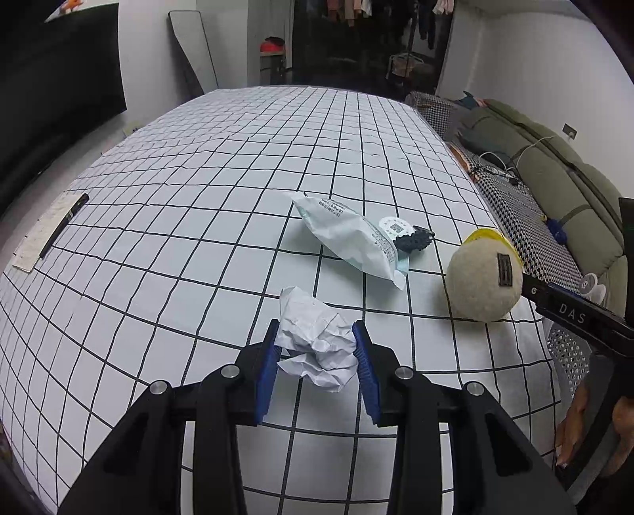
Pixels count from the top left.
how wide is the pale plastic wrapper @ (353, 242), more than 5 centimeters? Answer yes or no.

no

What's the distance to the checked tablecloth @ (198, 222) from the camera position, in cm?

The checked tablecloth @ (198, 222) sits about 23.2 centimeters away.

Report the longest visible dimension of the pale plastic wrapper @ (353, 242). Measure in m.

Approximately 0.110 meters.

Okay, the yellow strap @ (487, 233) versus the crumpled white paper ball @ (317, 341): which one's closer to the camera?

The crumpled white paper ball is in front.

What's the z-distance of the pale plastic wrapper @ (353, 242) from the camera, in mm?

About 176 millimeters.

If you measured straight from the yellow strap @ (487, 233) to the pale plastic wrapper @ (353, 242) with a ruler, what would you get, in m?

Looks like 0.119 meters.

